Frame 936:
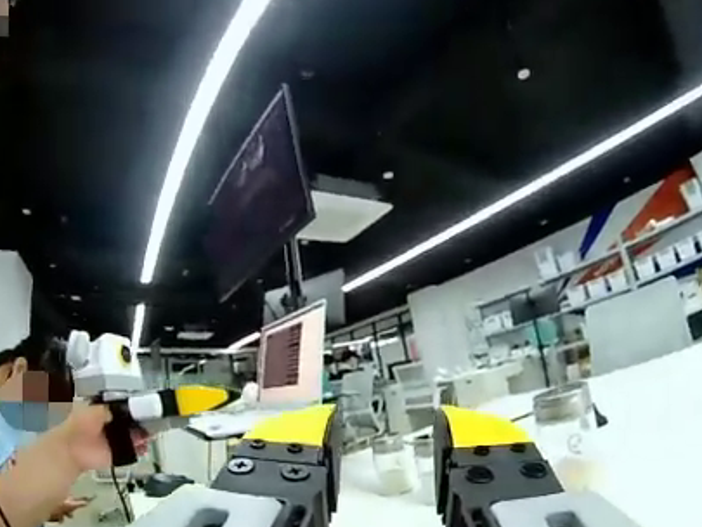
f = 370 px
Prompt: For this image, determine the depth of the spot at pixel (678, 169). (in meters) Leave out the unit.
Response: 3.35

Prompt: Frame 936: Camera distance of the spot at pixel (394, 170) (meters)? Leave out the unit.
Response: 3.49

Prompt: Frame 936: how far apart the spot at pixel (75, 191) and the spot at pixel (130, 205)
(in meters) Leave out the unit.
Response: 0.67

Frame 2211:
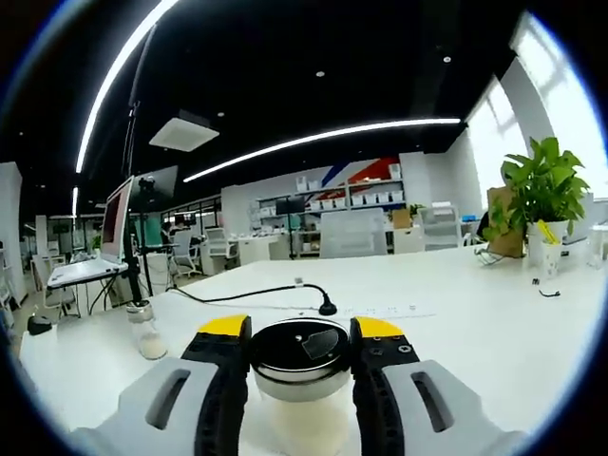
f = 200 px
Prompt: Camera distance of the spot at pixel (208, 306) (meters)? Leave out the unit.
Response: 0.44

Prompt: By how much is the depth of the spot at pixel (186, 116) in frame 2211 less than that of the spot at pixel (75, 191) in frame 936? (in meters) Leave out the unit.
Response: 0.71

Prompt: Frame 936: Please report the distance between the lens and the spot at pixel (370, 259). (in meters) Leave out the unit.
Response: 5.13

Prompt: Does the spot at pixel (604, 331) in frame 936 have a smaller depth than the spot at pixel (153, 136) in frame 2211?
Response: yes

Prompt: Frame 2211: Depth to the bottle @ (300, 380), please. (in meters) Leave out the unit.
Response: 0.07

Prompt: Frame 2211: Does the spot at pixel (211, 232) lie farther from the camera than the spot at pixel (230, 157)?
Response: no

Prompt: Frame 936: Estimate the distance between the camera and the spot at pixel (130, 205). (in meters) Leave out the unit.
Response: 3.33

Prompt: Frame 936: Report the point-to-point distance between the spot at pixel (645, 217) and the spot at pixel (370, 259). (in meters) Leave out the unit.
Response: 4.01

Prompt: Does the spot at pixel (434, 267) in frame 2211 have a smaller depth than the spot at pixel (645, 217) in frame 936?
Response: yes

